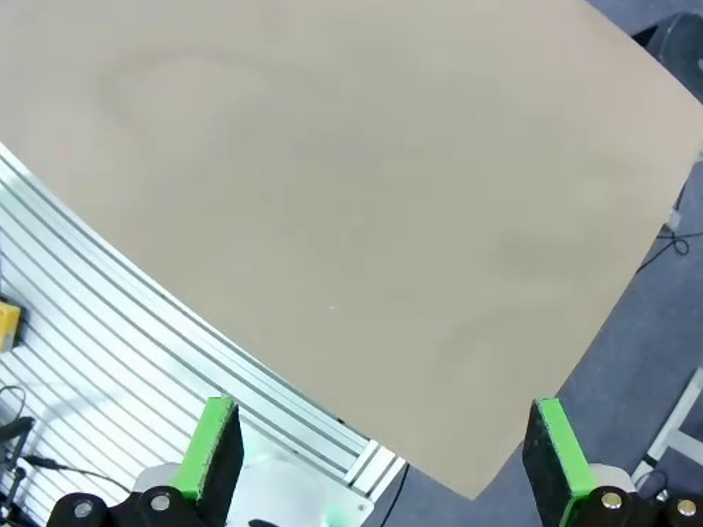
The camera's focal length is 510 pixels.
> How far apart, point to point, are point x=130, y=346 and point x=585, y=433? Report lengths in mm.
My estimate is 1345 mm.
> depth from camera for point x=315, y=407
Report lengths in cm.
The camera is 69.3 cm from point x=315, y=407.
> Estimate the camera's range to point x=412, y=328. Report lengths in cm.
55.4 cm.
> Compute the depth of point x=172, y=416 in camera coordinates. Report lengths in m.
Estimated at 0.694 m.
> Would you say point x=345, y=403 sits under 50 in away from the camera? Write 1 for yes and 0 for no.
1
